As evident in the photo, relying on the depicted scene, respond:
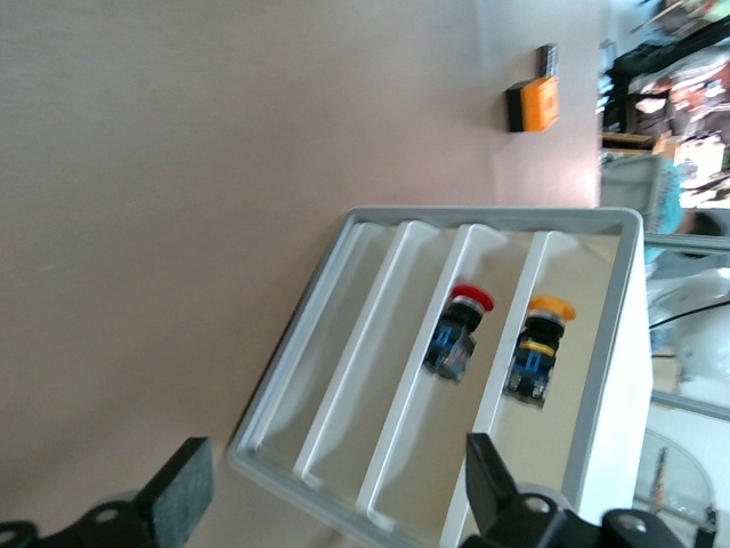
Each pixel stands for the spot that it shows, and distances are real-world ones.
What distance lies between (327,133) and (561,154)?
2.764 feet

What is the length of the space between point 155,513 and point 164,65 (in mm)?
313

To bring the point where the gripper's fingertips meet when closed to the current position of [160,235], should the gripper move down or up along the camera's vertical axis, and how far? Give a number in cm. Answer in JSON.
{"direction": "up", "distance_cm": 9.5}

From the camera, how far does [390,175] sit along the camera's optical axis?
553 mm

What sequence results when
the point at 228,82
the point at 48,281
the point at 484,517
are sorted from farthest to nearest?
the point at 228,82 > the point at 48,281 > the point at 484,517

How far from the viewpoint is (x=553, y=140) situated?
103.7 cm

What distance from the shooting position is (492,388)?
31.4cm

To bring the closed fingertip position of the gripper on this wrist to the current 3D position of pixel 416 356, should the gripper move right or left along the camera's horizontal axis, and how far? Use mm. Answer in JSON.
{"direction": "right", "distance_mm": 49}

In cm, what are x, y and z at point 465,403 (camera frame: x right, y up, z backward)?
(7.5, -9.6, -34.1)

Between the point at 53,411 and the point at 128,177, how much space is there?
0.545 feet

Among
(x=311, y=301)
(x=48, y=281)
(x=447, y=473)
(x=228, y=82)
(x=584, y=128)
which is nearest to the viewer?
(x=48, y=281)

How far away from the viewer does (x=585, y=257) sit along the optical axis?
1.166 feet

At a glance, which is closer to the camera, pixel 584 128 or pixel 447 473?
pixel 447 473

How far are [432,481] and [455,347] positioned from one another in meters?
0.10

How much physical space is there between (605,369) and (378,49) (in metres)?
0.41

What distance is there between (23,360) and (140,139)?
6.48 inches

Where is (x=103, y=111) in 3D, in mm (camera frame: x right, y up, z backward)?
(-177, 112, -293)

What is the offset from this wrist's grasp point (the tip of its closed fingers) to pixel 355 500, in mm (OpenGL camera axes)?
(0, -103, -164)

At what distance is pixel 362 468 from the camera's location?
0.34 m

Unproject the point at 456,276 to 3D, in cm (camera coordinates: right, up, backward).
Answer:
(7.6, 0.2, -38.3)

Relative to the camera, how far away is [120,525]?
0.10 metres

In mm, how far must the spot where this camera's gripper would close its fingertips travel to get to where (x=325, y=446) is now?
219

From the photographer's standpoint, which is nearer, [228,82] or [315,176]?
[228,82]

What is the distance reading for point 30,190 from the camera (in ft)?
0.88

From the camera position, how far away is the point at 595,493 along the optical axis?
0.30 meters

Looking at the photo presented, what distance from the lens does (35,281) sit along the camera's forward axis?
0.904 ft

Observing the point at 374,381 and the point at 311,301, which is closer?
the point at 374,381
